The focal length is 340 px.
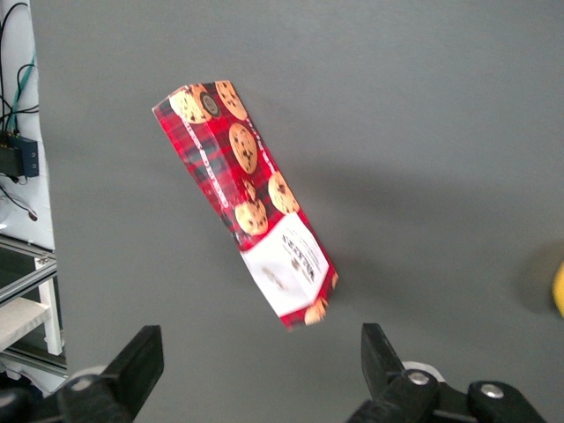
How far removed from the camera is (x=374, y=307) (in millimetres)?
401

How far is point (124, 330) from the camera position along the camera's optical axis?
0.508 metres

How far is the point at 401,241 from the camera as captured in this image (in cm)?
36.9

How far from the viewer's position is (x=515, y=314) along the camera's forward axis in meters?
0.365

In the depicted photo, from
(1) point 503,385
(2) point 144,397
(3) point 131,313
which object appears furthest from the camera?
(3) point 131,313

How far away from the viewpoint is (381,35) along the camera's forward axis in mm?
314

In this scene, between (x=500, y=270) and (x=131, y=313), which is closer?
(x=500, y=270)

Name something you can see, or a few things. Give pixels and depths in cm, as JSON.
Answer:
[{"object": "red cookie box", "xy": [247, 198], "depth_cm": 30.4}]

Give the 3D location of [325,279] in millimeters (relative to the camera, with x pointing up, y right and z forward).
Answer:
(-67, 43, 359)

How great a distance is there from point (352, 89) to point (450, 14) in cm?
10.1

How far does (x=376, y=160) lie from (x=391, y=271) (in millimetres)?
126

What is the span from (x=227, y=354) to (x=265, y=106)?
335 mm

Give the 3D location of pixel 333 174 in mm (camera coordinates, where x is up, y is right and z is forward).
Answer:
(45, 52, 363)

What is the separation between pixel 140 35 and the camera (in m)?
0.366

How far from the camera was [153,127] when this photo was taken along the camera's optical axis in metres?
0.396

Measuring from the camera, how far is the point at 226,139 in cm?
30.4

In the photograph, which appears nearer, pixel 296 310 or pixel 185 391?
pixel 296 310

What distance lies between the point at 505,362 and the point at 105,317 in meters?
0.534
